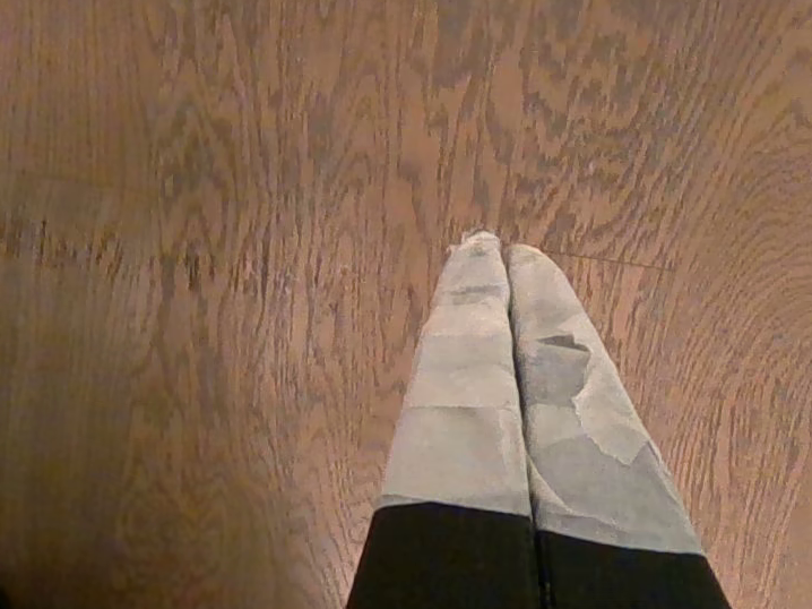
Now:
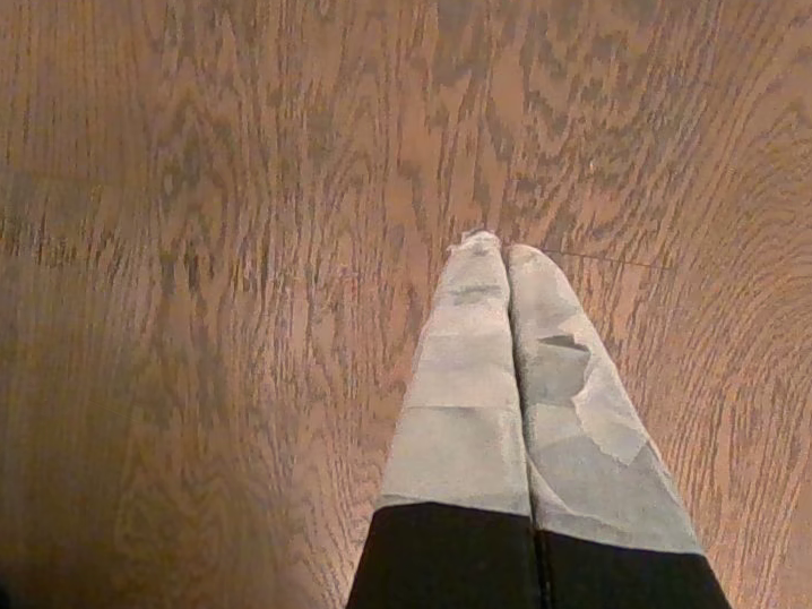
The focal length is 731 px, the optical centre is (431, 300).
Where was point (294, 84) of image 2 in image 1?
[294, 86]
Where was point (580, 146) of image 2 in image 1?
[579, 147]
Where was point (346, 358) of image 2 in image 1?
[346, 359]
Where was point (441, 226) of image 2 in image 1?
[441, 227]
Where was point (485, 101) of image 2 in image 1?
[485, 102]
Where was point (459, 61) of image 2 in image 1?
[459, 63]
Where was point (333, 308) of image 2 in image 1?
[332, 309]
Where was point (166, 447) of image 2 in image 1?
[167, 448]
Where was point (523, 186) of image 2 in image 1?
[522, 187]
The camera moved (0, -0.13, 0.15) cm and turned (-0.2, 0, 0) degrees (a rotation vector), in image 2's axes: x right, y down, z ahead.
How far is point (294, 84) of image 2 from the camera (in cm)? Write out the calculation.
Same point in image 1: (294, 86)
Lens distortion: small
Without the rotation = (294, 86) rotated by (0.2, 0, 0) degrees = (294, 83)
Shift in y = 83 − 84 = -1 px, too small to triangulate
Depth ≈ 50.5 cm
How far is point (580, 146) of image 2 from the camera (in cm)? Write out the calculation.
Same point in image 1: (579, 147)
Lens distortion: small
Without the rotation = (579, 147) rotated by (0.2, 0, 0) degrees = (579, 144)
Shift in y = 144 − 146 = -2 px, too small to triangulate
Depth ≈ 51.5 cm
